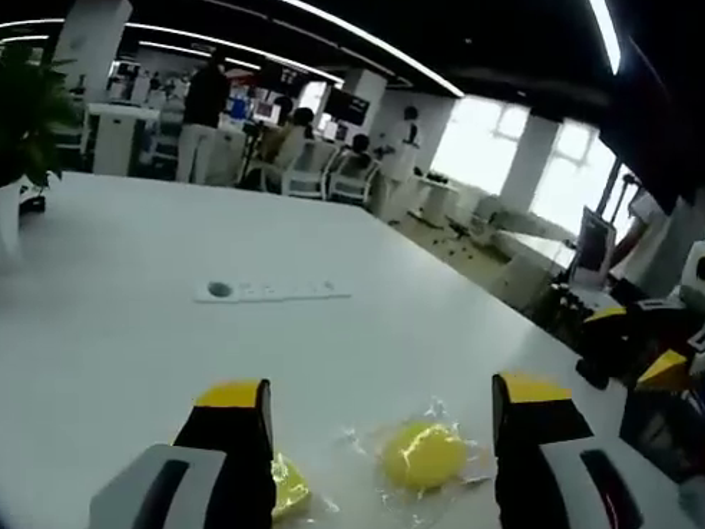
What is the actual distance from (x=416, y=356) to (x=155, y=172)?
10.103ft

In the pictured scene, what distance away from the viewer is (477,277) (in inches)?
133.19

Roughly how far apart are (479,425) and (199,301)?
1.439 feet

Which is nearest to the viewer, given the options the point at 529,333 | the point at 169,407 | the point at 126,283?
the point at 169,407

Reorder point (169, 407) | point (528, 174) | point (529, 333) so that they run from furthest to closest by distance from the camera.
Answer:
1. point (528, 174)
2. point (529, 333)
3. point (169, 407)

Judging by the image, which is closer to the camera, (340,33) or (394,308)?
(394,308)

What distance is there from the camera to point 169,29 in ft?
11.951

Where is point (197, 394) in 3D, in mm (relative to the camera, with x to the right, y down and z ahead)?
(-171, 143, 278)

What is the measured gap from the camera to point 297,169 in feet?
8.366

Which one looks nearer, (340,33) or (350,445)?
(350,445)

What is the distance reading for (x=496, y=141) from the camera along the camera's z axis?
455.8cm

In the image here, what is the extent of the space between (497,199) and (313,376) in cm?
495.9

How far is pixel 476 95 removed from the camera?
4.754 metres

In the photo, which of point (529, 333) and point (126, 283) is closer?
point (126, 283)

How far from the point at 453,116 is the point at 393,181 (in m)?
2.806

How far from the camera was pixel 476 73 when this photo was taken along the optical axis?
3.730m

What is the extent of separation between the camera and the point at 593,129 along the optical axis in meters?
3.350

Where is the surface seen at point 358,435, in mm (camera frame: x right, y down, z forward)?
(3, 192, 303)

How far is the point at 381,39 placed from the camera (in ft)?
11.598

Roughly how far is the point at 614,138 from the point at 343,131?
348.6 centimetres

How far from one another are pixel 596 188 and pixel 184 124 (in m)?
5.349

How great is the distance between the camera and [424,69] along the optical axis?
13.897ft

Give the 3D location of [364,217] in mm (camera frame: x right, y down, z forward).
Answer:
(46, -183, 1165)
